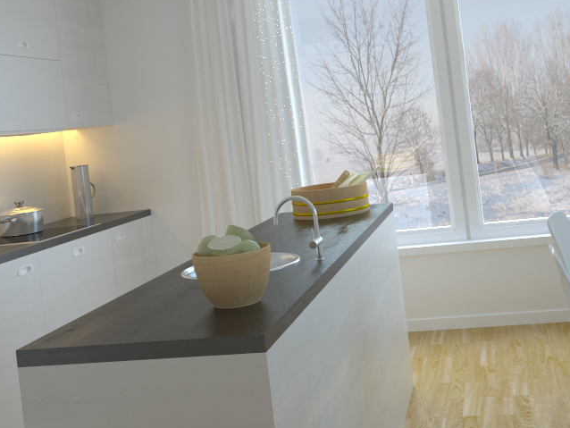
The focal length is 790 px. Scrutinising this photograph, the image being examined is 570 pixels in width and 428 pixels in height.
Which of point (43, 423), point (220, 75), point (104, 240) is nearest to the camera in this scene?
point (43, 423)

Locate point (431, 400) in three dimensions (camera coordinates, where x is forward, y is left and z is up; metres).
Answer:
(3.93, -0.72, -0.90)

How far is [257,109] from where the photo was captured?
16.9 feet

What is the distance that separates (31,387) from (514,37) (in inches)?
152

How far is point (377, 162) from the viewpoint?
17.0 ft

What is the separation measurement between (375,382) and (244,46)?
9.07ft

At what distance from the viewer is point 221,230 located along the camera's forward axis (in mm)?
5326

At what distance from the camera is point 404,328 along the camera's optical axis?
4.03 meters

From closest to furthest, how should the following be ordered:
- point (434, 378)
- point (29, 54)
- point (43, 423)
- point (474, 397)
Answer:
1. point (43, 423)
2. point (474, 397)
3. point (434, 378)
4. point (29, 54)

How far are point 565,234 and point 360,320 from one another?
1.10 m

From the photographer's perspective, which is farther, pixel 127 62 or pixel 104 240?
pixel 127 62

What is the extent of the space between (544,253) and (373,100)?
145 centimetres

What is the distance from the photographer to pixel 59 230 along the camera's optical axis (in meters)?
4.76

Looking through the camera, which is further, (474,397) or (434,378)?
(434,378)

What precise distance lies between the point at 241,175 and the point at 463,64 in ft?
5.30

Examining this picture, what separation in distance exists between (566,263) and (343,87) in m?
2.30

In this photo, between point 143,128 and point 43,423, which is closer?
point 43,423

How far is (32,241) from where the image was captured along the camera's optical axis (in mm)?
4283

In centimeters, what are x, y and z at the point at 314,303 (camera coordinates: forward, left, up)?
(223, -8, -24)

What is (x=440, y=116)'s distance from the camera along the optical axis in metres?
5.03

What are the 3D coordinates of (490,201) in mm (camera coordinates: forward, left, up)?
(5036, -1322, 78)

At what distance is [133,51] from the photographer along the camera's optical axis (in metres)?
5.41

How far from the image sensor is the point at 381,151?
5.17 m
